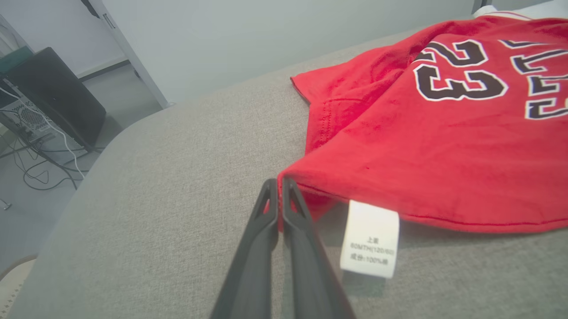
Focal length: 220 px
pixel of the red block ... Not in view.
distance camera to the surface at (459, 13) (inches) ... 24
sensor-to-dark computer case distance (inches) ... 39
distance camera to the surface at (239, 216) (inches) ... 7
